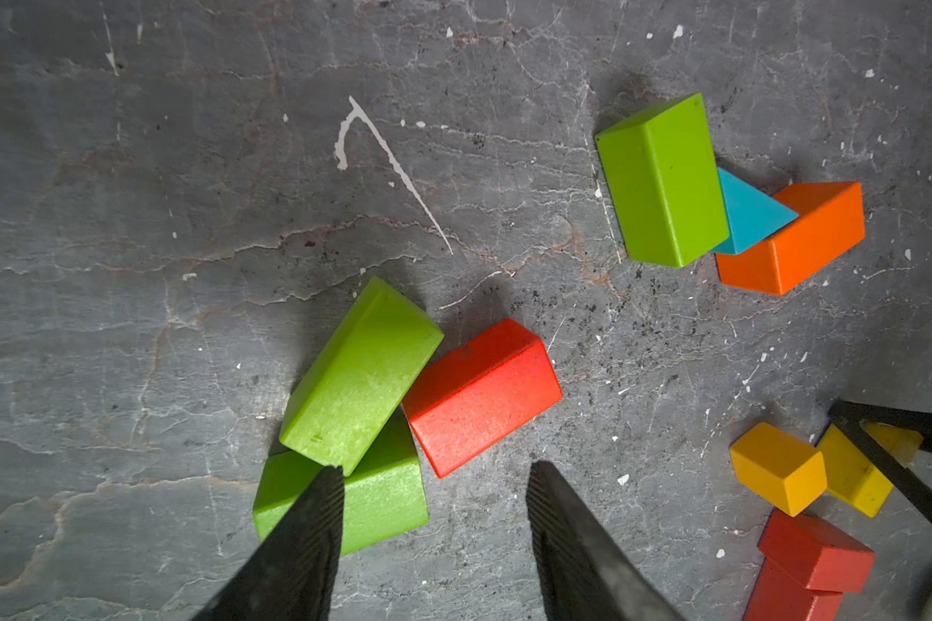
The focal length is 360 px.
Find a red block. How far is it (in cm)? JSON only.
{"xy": [489, 387], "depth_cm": 13.9}
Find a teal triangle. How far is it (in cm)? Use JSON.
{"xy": [757, 215], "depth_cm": 15.9}
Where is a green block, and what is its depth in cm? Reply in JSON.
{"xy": [657, 148], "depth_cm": 14.0}
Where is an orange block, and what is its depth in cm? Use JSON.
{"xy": [818, 237], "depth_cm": 17.2}
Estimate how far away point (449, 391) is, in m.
0.138
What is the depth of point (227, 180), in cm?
13.1
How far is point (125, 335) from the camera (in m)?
0.131
